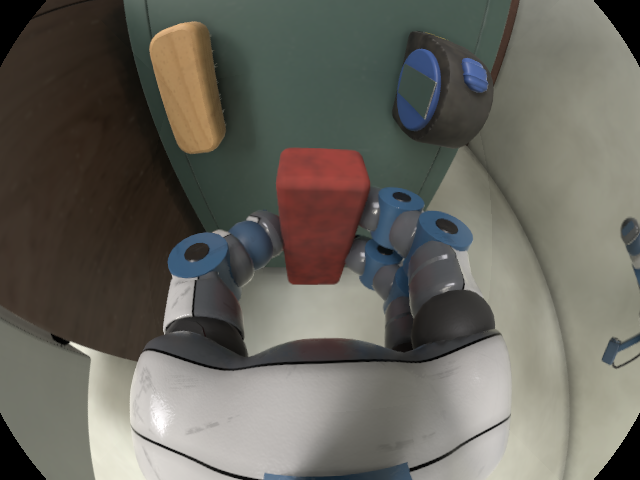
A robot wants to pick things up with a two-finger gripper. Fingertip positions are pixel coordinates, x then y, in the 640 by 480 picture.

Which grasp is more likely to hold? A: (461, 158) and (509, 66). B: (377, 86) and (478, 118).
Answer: B

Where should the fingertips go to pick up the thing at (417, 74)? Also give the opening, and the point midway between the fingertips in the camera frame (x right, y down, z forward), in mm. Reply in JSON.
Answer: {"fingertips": [[424, 146], [452, 25]], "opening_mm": 86, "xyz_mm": [71, -89, 95]}

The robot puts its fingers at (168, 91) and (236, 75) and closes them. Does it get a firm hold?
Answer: Yes

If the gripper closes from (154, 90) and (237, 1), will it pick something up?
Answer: Yes

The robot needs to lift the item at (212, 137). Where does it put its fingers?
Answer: [[167, 122], [249, 55]]

